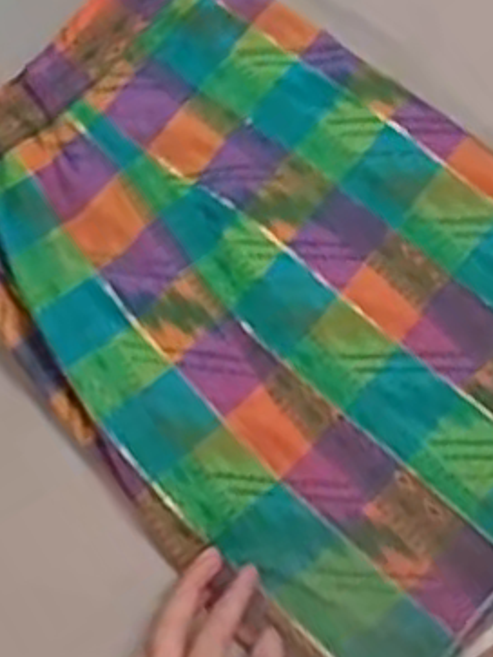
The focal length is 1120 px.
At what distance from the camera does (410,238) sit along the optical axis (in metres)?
0.604

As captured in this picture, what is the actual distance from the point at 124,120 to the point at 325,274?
0.141 meters

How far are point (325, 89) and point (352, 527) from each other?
23.9cm

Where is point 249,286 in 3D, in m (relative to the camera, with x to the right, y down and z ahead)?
(0.002, -0.023, 0.605)

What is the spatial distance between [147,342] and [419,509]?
0.165m

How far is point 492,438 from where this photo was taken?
1.901ft

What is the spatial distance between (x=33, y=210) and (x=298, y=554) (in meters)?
0.225

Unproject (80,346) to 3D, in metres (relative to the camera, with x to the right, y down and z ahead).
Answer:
(-0.084, 0.009, 0.589)

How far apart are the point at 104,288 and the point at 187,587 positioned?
159 millimetres

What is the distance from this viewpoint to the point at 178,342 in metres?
0.597

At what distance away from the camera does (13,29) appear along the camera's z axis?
640 millimetres

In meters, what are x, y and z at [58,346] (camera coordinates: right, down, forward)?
(-0.095, 0.009, 0.590)

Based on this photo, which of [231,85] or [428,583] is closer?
[428,583]

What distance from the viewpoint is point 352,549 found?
57.6cm

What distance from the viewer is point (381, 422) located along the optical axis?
0.588 metres

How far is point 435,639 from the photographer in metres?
0.564

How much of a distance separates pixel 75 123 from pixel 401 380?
0.225 metres

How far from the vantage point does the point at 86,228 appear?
611mm

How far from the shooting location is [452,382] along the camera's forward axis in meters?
0.587
